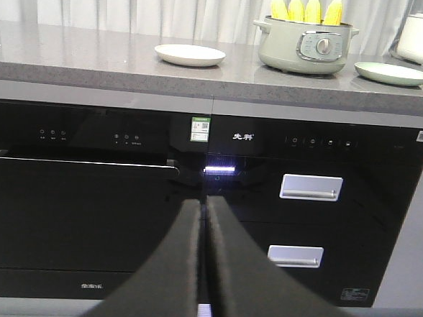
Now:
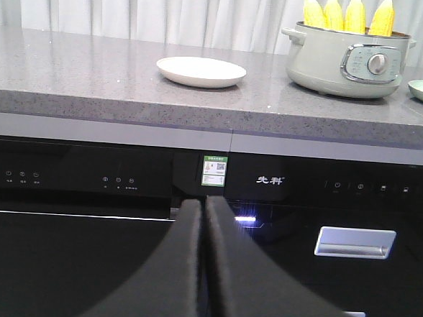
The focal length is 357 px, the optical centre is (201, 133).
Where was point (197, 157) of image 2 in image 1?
[187, 119]
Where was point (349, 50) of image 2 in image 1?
[302, 36]
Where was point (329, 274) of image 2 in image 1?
[292, 214]
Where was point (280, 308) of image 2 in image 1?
on the gripper
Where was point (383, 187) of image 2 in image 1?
[330, 141]
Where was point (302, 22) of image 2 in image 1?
[270, 16]
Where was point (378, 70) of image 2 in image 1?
[324, 51]
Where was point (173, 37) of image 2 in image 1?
[167, 32]
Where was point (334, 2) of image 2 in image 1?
[296, 0]
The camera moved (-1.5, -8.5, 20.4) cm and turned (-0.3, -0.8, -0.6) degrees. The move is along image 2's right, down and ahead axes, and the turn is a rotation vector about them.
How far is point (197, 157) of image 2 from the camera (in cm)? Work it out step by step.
Same point in image 1: (187, 119)
Lens distortion: small
With the camera's turn undone = (187, 119) rotated by (0.3, 0.8, 0.6) degrees = (192, 117)
Parallax in y = 117 - 157 = -40 px
Pixels from centre = 117 - 133 = -16 px
Depth = (focal length * move down - pixels from centre * move ahead) / parallax = (357 * (-8.5) - (-16) * 20.4) / (-40) = (-3034.5 - (-326.4)) / (-40) = -2708.1 / (-40) = 67.7 cm
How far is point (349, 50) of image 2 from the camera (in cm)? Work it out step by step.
Same point in image 1: (302, 36)
Lens distortion: small
With the camera's turn undone = (302, 36) rotated by (0.3, 0.8, 0.6) degrees = (309, 35)
Parallax in x = 309 - 349 = -40 px
Pixels from centre = 309 - 201 = 108 px
Depth = (focal length * move right - pixels from centre * move ahead) / parallax = (357 * (-1.5) - 108 * 20.4) / (-40) = (-535.5 - 2203.2) / (-40) = -2738.7 / (-40) = 68.5 cm
